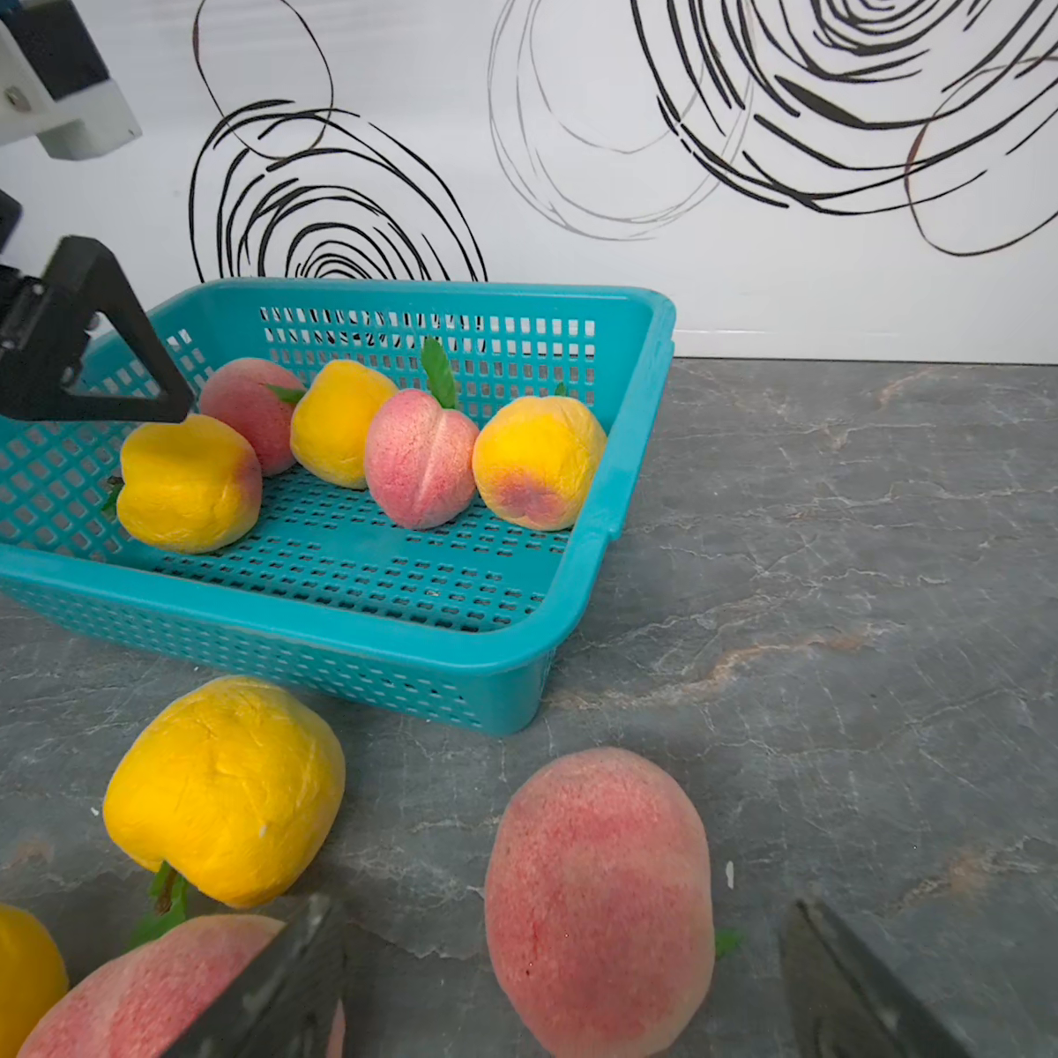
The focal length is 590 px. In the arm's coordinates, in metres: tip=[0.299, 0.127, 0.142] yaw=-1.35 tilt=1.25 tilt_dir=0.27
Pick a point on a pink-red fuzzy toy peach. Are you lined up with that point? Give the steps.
Pink-red fuzzy toy peach: at (602, 942)
Spot straight below the gripper: (625, 984)
Error right in the picture ≈ -0.005 m
Error up in the picture ≈ 0.008 m
Picture right, in the arm's axes = (cos(yaw), sin(yaw)) = (cos(-1.35), sin(-1.35)) = (0.219, -0.976)
Picture up, in the arm's axes = (-sin(yaw), cos(yaw)) = (0.976, 0.219)
Move = error right × picture right + error up × picture up = -0.005 × (0.219, -0.976) + 0.008 × (0.976, 0.219) = (0.007, 0.007) m
Goal = tip + move = (0.299, 0.127) + (0.007, 0.007) = (0.306, 0.134) m
Length of the move = √(0.007² + 0.007²) = 0.010 m
Lined up (within 0.02 m)? 0.010 < 0.02, so yes
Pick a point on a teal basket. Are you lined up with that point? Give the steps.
Teal basket: at (455, 637)
Spot straight below the gripper: (625, 984)
Error right in the picture ≈ -0.046 m
Error up in the picture ≈ 0.076 m
Picture right, in the arm's axes = (cos(yaw), sin(yaw)) = (cos(-1.35), sin(-1.35)) = (0.219, -0.976)
Picture up, in the arm's axes = (-sin(yaw), cos(yaw)) = (0.976, 0.219)
Move = error right × picture right + error up × picture up = -0.046 × (0.219, -0.976) + 0.076 × (0.976, 0.219) = (0.064, 0.062) m
Goal = tip + move = (0.299, 0.127) + (0.064, 0.062) = (0.363, 0.189) m
Length of the move = √(0.064² + 0.062²) = 0.089 m
Lined up (within 0.02 m)? 0.089 ≥ 0.02, so no
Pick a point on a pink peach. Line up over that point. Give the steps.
Pink peach: at (238, 398)
Spot straight below the gripper: (625, 984)
Error right in the picture ≈ -0.232 m
Error up in the picture ≈ 0.293 m
Picture right, in the arm's axes = (cos(yaw), sin(yaw)) = (cos(-1.35), sin(-1.35)) = (0.219, -0.976)
Picture up, in the arm's axes = (-sin(yaw), cos(yaw)) = (0.976, 0.219)
Move = error right × picture right + error up × picture up = -0.232 × (0.219, -0.976) + 0.293 × (0.976, 0.219) = (0.235, 0.291) m
Goal = tip + move = (0.299, 0.127) + (0.235, 0.291) = (0.534, 0.418) m
Length of the move = √(0.235² + 0.291²) = 0.374 m
Already lined up (within 0.02 m)? 0.374 ≥ 0.02, so no
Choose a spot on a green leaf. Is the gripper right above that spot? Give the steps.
Green leaf: at (437, 365)
Spot straight below the gripper: (625, 984)
Error right in the picture ≈ -0.092 m
Error up in the picture ≈ 0.273 m
Picture right, in the arm's axes = (cos(yaw), sin(yaw)) = (cos(-1.35), sin(-1.35)) = (0.219, -0.976)
Picture up, in the arm's axes = (-sin(yaw), cos(yaw)) = (0.976, 0.219)
Move = error right × picture right + error up × picture up = -0.092 × (0.219, -0.976) + 0.273 × (0.976, 0.219) = (0.246, 0.150) m
Goal = tip + move = (0.299, 0.127) + (0.246, 0.150) = (0.545, 0.277) m
Length of the move = √(0.246² + 0.150²) = 0.288 m
Lined up (within 0.02 m)? 0.288 ≥ 0.02, so no
